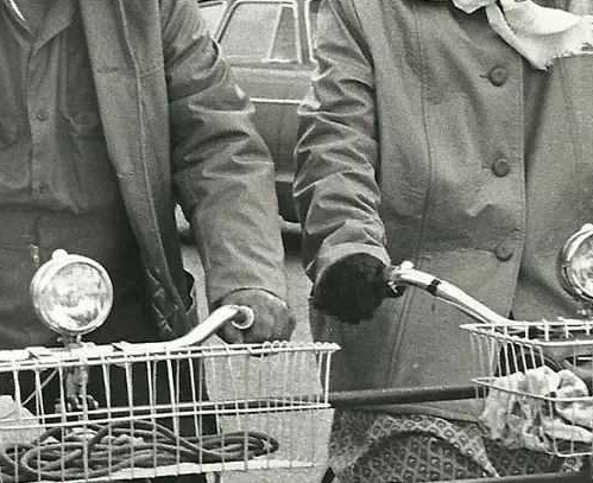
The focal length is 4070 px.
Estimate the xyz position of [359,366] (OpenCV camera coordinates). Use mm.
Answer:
(116, 230, 7514)

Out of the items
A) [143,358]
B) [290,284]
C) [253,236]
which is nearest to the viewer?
[143,358]

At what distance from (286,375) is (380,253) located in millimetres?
936

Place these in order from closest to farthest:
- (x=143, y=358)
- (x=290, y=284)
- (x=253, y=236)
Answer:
(x=143, y=358)
(x=253, y=236)
(x=290, y=284)

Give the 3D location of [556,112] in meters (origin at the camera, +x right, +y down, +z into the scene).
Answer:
(0.48, -0.24, 7.54)

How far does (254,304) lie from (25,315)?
1.91 ft

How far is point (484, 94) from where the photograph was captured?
24.6 feet

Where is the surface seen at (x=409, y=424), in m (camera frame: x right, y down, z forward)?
(0.20, 0.32, 7.21)

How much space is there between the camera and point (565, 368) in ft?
19.5

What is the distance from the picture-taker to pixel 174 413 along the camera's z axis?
18.3ft

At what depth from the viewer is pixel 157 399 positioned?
7.33m

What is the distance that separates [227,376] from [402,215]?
1.56m

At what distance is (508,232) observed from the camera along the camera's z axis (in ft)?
24.5

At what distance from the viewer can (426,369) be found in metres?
7.42

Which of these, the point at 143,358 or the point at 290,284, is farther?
the point at 290,284

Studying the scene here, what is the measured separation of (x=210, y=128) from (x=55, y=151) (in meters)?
0.30

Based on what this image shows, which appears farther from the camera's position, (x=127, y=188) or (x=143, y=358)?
(x=127, y=188)

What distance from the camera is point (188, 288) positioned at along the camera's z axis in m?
7.70

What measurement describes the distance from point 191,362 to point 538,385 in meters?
0.50

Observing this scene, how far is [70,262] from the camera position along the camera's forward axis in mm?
5972

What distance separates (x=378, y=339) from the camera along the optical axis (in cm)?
746

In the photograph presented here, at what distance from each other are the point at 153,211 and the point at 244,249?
0.77 ft

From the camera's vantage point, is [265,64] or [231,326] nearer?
[231,326]
